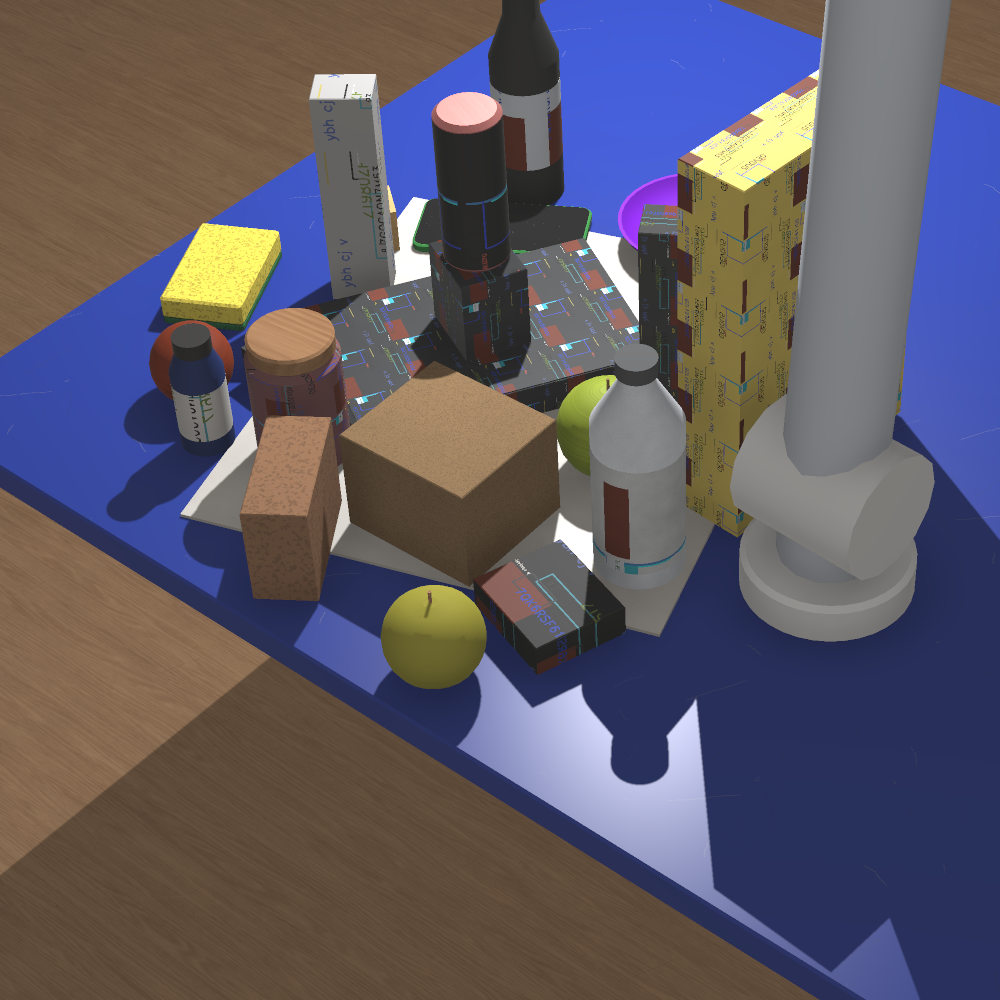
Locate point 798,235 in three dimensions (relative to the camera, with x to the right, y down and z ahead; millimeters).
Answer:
(203, -179, 1613)

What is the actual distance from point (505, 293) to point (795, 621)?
367 millimetres

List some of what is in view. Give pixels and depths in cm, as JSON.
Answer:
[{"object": "jar", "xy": [296, 370], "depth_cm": 174.6}, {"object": "box", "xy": [291, 508], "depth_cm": 167.0}]

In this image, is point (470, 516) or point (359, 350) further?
point (359, 350)

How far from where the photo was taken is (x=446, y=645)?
160.8 cm

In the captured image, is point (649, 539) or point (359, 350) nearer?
point (649, 539)

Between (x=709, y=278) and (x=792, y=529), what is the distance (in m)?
0.181

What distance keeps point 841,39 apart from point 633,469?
0.356 meters

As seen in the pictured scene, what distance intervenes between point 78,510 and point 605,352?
0.427 metres

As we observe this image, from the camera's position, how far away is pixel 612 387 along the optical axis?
1630mm

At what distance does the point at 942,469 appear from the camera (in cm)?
179.5

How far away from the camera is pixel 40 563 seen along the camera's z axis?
287.9 cm

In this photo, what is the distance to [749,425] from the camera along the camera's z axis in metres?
1.684

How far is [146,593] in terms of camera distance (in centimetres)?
283.0

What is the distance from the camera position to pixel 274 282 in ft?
6.605

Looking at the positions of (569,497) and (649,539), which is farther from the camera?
(569,497)

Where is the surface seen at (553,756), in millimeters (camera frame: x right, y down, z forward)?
(36, 173, 1601)

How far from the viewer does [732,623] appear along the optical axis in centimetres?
168.5
